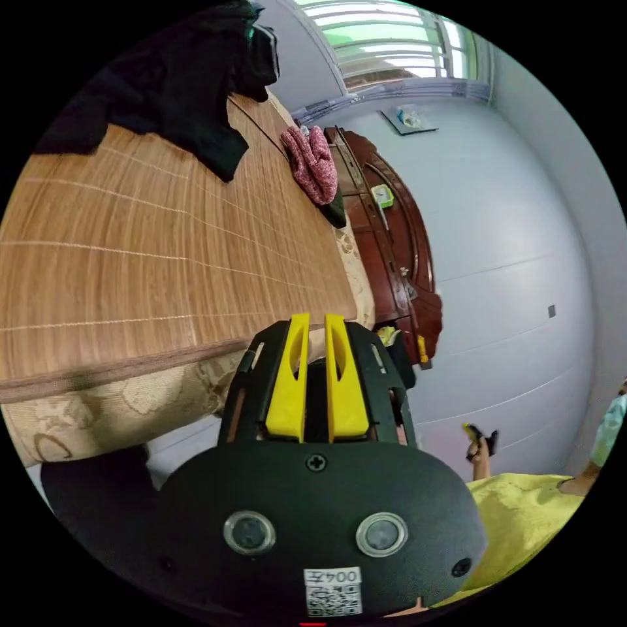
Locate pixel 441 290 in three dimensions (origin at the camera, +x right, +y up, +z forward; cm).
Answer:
(147.9, 36.7, 188.7)

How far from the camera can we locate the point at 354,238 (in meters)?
1.724

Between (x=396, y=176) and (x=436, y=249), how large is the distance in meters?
1.135

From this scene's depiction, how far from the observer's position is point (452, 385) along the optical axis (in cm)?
191.3

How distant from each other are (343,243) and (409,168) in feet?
5.734

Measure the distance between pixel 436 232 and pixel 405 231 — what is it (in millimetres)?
418

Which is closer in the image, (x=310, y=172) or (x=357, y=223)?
(x=310, y=172)

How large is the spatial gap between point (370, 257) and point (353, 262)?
0.844ft

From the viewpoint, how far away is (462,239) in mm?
1718

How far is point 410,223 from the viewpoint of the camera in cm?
186.5

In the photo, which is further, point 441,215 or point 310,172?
point 441,215

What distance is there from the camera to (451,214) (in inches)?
67.97

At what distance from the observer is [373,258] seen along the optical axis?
1.729 m

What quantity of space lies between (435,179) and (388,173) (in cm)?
66.5

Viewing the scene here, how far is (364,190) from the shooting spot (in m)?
1.782

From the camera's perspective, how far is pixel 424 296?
1.861 meters

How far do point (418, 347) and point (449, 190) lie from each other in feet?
6.951

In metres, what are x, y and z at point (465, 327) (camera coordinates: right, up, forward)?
(1.802, -0.075, 1.810)

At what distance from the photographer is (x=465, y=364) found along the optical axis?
1.839 meters

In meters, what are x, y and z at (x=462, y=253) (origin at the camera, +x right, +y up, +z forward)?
(1.778, 0.820, 1.740)
